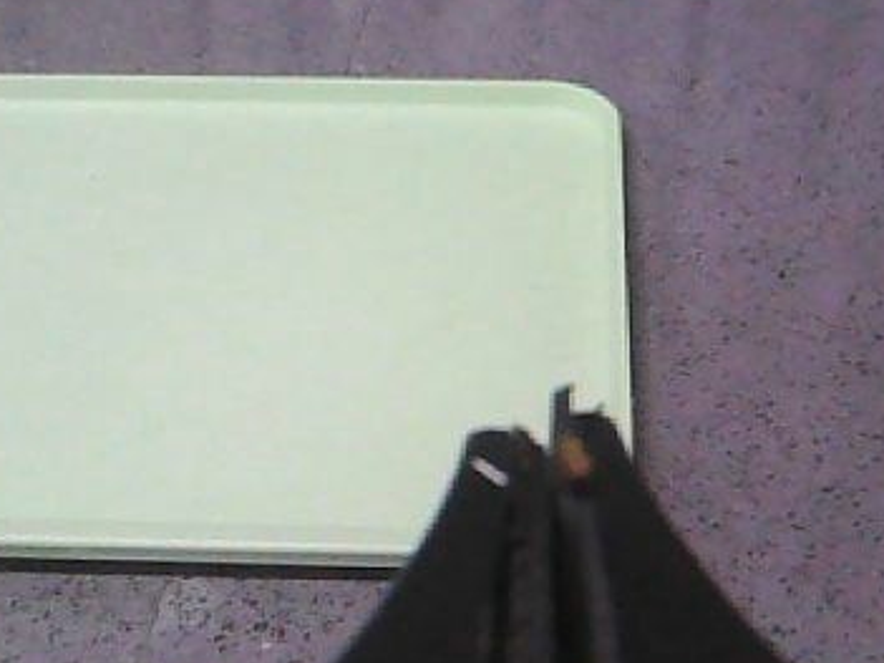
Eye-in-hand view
Operator: Measured only along the gripper's pointing direction, how far away from the fingertips is the tray at column 154, row 313? No need to be exact. Tell me briefly.
Robot: 0.28 m more.
Operator: What's the left-right separation from the fingertips to the tray at column 154, row 313? No need to be exact. Tell me briefly.
Robot: Close to 0.13 m to the left.
